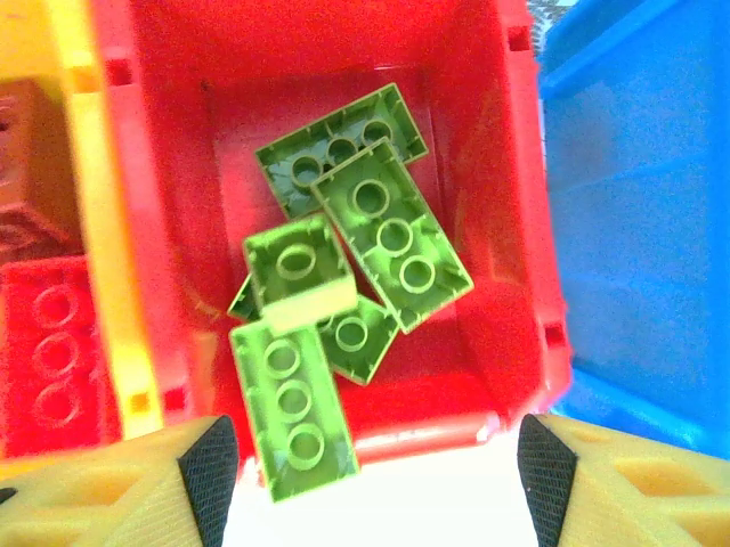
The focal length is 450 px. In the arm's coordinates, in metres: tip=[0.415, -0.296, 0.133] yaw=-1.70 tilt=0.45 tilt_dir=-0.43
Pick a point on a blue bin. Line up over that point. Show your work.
Blue bin: at (634, 79)
Going straight down, the gripper lands at: (344, 355)
Gap right in the image ≈ 0.087 m
Gap up in the image ≈ 0.092 m
Image right, in the arm's axes = (cos(yaw), sin(yaw)) = (cos(-1.70), sin(-1.70)) = (-0.129, -0.992)
Image up, in the arm's axes = (-sin(yaw), cos(yaw)) = (0.992, -0.129)
Move = gap right * image right + gap up * image up = 0.087 * (-0.129, -0.992) + 0.092 * (0.992, -0.129) = (0.080, -0.098) m
New position = tip + move = (0.415, -0.296) + (0.080, -0.098) = (0.495, -0.394) m
Distance to move = sqrt(0.080^2 + (-0.098)^2) = 0.127 m
Lined up already (within 0.02 m)? 0.127 >= 0.02, so no
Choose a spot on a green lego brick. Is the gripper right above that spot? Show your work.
Green lego brick: at (294, 160)
Going straight down, the gripper lands at: (344, 355)
Gap right in the image ≈ -0.019 m
Gap up in the image ≈ 0.077 m
Image right, in the arm's axes = (cos(yaw), sin(yaw)) = (cos(-1.70), sin(-1.70)) = (-0.129, -0.992)
Image up, in the arm's axes = (-sin(yaw), cos(yaw)) = (0.992, -0.129)
Move = gap right * image right + gap up * image up = -0.019 * (-0.129, -0.992) + 0.077 * (0.992, -0.129) = (0.079, 0.009) m
New position = tip + move = (0.415, -0.296) + (0.079, 0.009) = (0.494, -0.287) m
Distance to move = sqrt(0.079^2 + 0.009^2) = 0.080 m
Lined up (within 0.02 m)? 0.080 >= 0.02, so no
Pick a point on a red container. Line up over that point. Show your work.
Red container: at (211, 79)
Going straight down, the gripper lands at: (344, 355)
Gap right in the image ≈ -0.053 m
Gap up in the image ≈ 0.116 m
Image right, in the arm's axes = (cos(yaw), sin(yaw)) = (cos(-1.70), sin(-1.70)) = (-0.129, -0.992)
Image up, in the arm's axes = (-sin(yaw), cos(yaw)) = (0.992, -0.129)
Move = gap right * image right + gap up * image up = -0.053 * (-0.129, -0.992) + 0.116 * (0.992, -0.129) = (0.122, 0.038) m
New position = tip + move = (0.415, -0.296) + (0.122, 0.038) = (0.537, -0.258) m
Distance to move = sqrt(0.122^2 + 0.038^2) = 0.128 m
Lined up already (within 0.02 m)? 0.128 >= 0.02, so no
